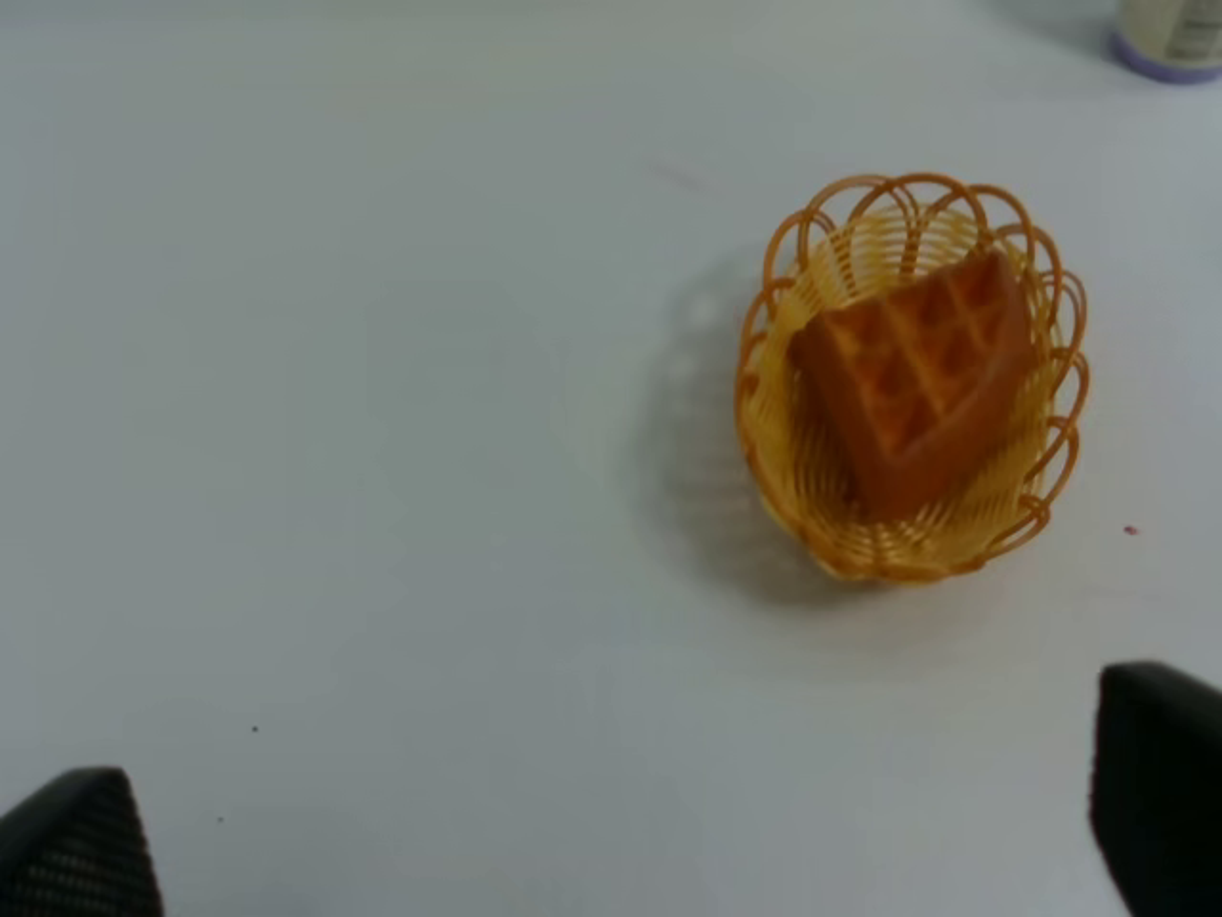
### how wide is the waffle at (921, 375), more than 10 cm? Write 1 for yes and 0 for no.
0

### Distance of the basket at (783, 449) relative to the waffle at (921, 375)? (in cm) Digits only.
5.2

